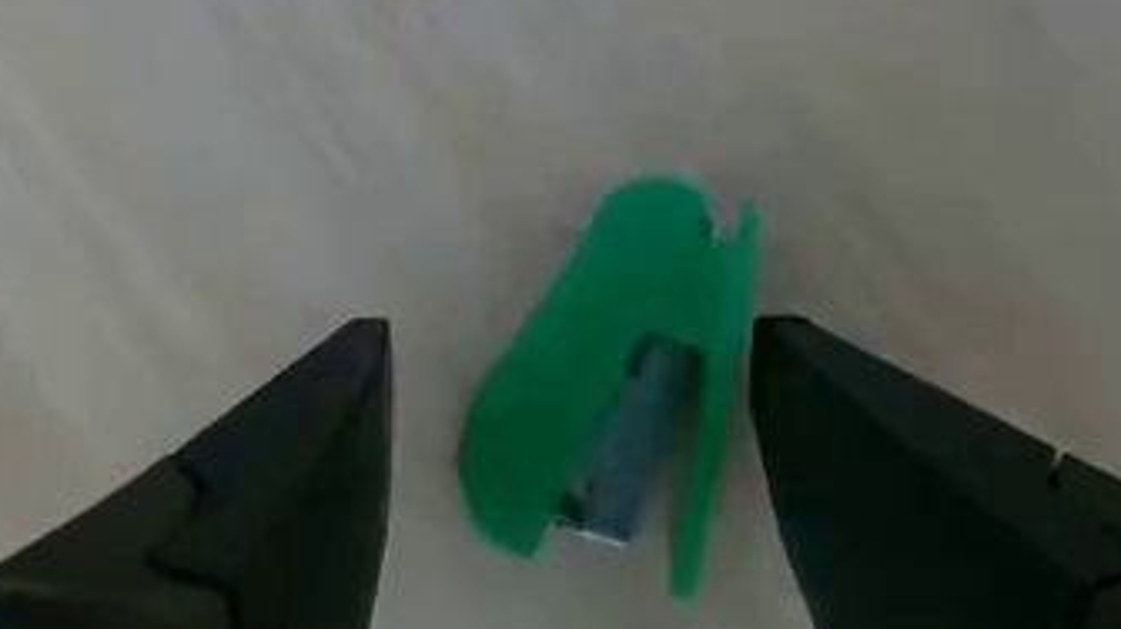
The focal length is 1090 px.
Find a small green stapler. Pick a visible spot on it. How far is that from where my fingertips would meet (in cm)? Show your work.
Where the fingertips would meet: pixel (568, 355), depth ≈ 11.0 cm
Small green stapler: pixel (610, 383), depth ≈ 11.0 cm
Ahead = object depth - fingertip depth = 11.0 - 11.0 = 0.0 cm
Right of the fingertips ≈ 0.4 cm
Down from the fingertips ≈ 0.3 cm
Distance = √(ahead² + right² + down²) = √(0.0² + 0.4² + 0.3²) = 0.5 cm
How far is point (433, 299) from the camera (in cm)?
12.1
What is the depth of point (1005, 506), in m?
0.066
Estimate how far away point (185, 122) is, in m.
0.127
